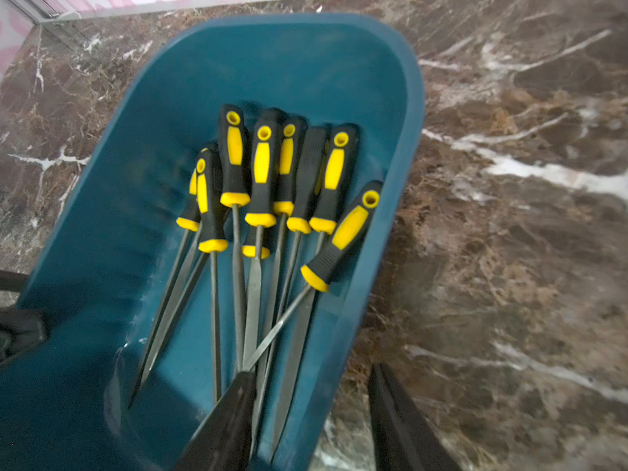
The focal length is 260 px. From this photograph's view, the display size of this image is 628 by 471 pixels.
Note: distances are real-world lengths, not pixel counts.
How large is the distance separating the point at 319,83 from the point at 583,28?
0.474 feet

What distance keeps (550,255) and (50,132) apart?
47.9cm

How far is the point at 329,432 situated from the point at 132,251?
155mm

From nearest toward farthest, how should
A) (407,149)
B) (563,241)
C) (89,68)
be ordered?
(407,149) → (563,241) → (89,68)

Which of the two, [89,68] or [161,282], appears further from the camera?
[89,68]

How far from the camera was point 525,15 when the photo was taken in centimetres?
16.0

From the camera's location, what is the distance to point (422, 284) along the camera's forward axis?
13.8 centimetres

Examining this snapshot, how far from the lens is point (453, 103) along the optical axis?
0.159 metres

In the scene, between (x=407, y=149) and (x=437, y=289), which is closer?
(x=407, y=149)

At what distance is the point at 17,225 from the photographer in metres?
0.273

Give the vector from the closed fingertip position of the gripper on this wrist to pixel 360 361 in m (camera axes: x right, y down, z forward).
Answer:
(0.023, 0.009, 0.042)

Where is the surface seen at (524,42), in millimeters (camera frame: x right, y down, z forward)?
(120, -103, 155)

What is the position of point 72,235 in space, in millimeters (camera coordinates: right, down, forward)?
(-133, 0, 140)

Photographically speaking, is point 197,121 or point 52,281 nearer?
point 52,281

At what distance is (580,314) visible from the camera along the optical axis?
0.116 m

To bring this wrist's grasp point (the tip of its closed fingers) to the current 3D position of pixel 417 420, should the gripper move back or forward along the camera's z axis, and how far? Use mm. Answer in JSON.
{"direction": "back", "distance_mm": 25}

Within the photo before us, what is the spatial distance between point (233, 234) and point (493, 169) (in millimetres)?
149

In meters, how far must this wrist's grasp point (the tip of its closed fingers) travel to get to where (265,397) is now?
0.062

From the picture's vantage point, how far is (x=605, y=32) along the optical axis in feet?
0.471

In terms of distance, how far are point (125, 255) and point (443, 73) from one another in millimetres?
227

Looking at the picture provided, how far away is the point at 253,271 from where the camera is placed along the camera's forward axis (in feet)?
0.488

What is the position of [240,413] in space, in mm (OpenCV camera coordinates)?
(-20, 45, 71)

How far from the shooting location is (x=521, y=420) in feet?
0.370

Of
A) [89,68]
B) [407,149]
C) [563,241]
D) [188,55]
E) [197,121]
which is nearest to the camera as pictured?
[407,149]

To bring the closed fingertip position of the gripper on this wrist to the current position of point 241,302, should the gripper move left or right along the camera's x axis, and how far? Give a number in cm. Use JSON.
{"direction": "left", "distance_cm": 4.3}

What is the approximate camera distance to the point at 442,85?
16.4cm

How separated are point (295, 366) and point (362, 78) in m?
0.139
